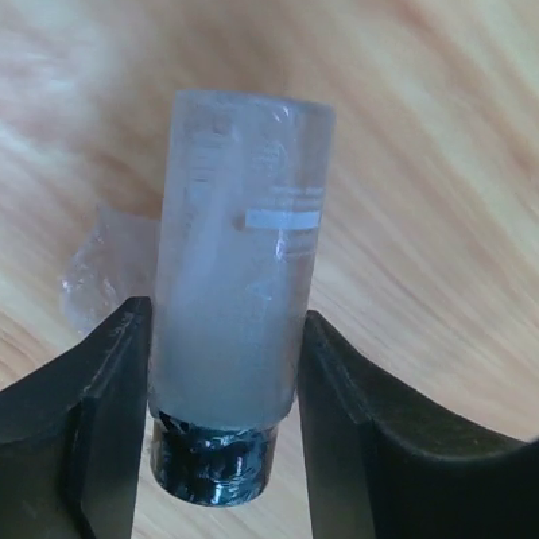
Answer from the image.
width of the bottle? [millimetres] Answer in a sentence.
=> The estimated width of the bottle is 33 millimetres.
Tell me how far into the scene the table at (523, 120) sits, measured from the camera. [millimetres] Answer in a sentence.
=> As far as I can tell, the table is 160 millimetres from the camera.
Along its longest axis, how long is the bottle? [millimetres] Answer in a sentence.
=> The overall length of the bottle works out to 90 millimetres.
Distance from the bottle at (239, 255) to the table? [millimetres] Answer in a sentence.
=> The direct distance between the table and the bottle works out to 96 millimetres.
Can you tell how far the bottle is from the camera? [millimetres] Answer in a sentence.
=> From where the picture was taken, the bottle is about 120 millimetres away.
